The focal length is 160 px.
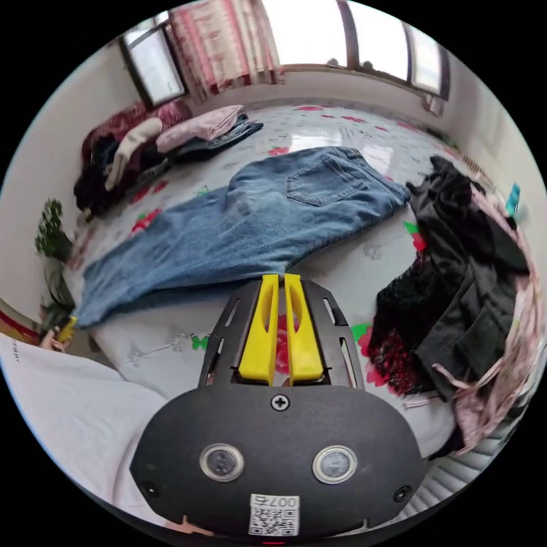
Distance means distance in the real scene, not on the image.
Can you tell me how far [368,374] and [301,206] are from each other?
292 mm

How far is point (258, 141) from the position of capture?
492 mm

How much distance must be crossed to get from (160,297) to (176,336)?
8.9 cm

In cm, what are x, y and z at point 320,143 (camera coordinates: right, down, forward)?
(16.7, -47.9, 43.4)

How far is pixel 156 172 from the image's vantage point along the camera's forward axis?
50.4 cm

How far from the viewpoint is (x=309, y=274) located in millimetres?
246

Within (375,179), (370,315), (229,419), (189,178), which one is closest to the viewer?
(229,419)

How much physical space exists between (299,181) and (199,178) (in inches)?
13.66

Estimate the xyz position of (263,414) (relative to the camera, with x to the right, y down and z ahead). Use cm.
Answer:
(-0.3, 4.3, 4.0)

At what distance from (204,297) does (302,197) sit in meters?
0.26

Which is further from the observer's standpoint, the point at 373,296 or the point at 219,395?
the point at 373,296

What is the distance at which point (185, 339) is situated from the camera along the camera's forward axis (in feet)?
0.74

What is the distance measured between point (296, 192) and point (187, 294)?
0.28 m

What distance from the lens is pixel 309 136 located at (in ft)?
1.55

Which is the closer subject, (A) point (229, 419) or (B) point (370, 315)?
(A) point (229, 419)

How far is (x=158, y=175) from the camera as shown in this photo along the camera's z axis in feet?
1.70

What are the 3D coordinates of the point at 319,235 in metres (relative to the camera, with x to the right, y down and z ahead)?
(0.070, -0.067, 0.232)

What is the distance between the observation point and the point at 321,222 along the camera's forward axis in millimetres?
250

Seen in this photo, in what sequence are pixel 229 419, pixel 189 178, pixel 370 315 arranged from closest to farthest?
pixel 229 419 < pixel 370 315 < pixel 189 178

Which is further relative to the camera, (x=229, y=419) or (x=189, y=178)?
(x=189, y=178)

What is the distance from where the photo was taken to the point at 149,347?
0.750 feet

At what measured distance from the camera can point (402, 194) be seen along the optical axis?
0.27 m

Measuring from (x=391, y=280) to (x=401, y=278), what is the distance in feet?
0.06
